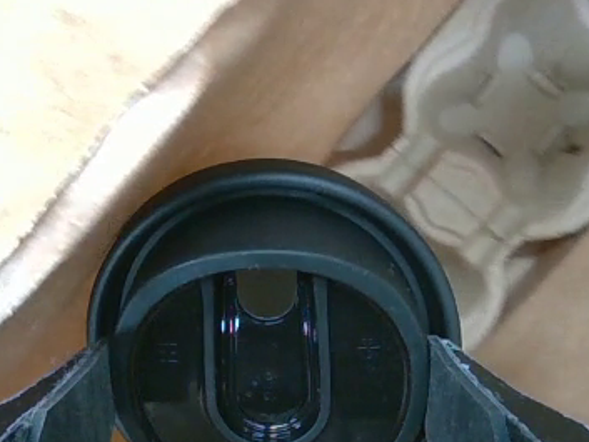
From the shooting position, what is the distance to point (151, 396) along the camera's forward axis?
0.142 metres

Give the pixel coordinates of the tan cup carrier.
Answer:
(521, 135)

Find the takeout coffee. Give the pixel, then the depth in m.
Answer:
(271,372), 0.147 m

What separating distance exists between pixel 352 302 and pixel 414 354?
0.055 ft

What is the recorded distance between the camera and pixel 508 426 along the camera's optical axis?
93 millimetres

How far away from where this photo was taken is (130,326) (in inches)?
5.27

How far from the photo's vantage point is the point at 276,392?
5.78 inches

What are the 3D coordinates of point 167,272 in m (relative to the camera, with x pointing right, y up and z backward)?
(-0.025, -0.010, -0.130)

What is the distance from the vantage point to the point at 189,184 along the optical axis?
14.5cm

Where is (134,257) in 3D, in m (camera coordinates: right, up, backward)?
(-0.036, -0.008, -0.146)

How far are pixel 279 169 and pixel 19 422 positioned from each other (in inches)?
2.94

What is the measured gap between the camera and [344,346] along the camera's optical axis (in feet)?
0.465

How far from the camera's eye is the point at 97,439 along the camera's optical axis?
12.0 centimetres

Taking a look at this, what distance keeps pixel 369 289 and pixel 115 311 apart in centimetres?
5.9

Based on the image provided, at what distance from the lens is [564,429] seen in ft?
0.298

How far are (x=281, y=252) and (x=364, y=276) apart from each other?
0.058ft
